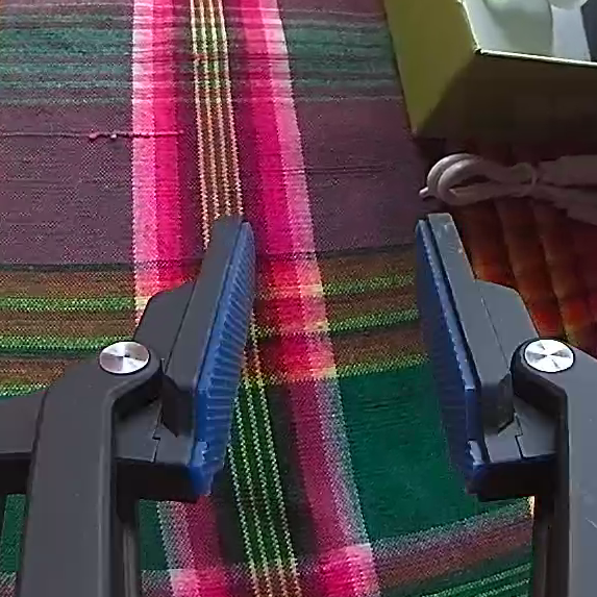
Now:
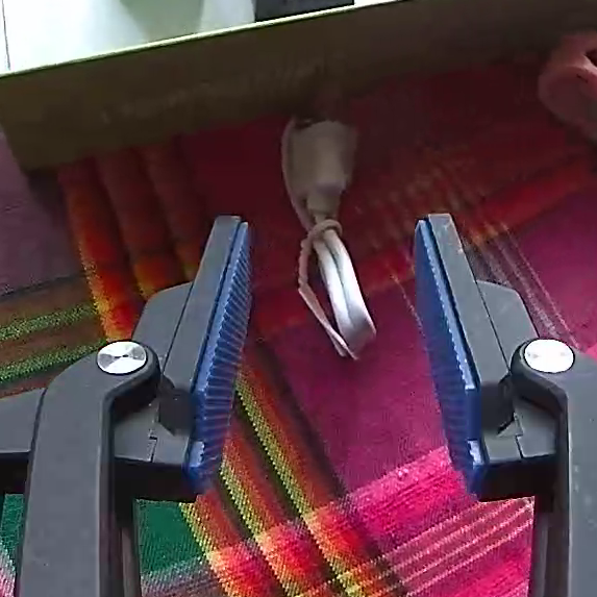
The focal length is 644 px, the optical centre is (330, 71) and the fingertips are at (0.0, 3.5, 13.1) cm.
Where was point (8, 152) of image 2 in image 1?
[400, 116]
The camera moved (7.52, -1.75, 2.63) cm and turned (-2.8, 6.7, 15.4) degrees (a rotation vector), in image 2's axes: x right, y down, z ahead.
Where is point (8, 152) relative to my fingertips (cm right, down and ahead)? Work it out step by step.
Match in image 1: (400, 116)
Lens distortion: too large to triangulate
Depth ≈ 13.7 cm
Right of the camera ≈ -7.6 cm
Down from the camera ≈ 1.9 cm
From the fingertips = (right, down, depth) - fingertips = (-7.6, 1.9, 13.7) - (0.0, 3.5, 13.1) = (-7.6, -1.6, 0.6) cm
Between the fingers? no
